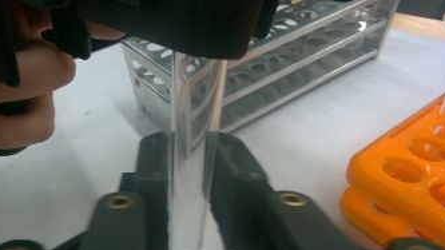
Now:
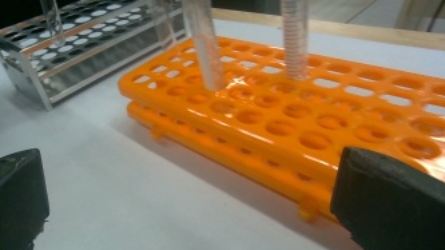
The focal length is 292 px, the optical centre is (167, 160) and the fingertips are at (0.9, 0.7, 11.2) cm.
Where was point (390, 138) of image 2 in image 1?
out of view
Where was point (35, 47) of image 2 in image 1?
[201, 75]
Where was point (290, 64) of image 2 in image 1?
out of view
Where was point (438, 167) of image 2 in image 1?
out of view
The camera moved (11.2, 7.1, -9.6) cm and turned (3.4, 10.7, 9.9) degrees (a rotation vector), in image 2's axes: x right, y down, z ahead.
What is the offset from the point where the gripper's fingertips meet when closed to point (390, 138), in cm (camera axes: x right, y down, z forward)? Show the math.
Match in image 1: out of view, so can't triangulate
Depth by eye ≈ 16.3 cm
Right of the camera ≈ 12.6 cm
Down from the camera ≈ -1.2 cm
Offset = (right, down, depth) - fingertips = (12.6, -1.2, 16.3) - (0.9, 0.7, 11.2) = (11.7, -1.9, 5.1) cm
Between the fingers? no
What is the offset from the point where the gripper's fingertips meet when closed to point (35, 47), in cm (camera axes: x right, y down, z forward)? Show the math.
Match in image 1: (201, 75)
Lens distortion: small
With the camera's turn undone = (201, 75) rotated by (-3.4, -10.7, -9.9) degrees = (133, 94)
Parallax in x = 133 - 35 = 98 px
Pixels from centre = 133 - 167 = -34 px
Depth = (focal length * move right - pixels from centre * move ahead) / parallax = (292 * 11.2 - (-34) * (-9.6)) / 98 = (3270.4 - 326.4) / 98 = 2944 / 98 = 30.0 cm
Right of the camera ≈ -13.8 cm
Down from the camera ≈ -11.7 cm
Offset = (right, down, depth) - fingertips = (-13.8, -11.7, 30.0) - (0.9, 0.7, 11.2) = (-14.7, -12.4, 18.8) cm
Between the fingers? no
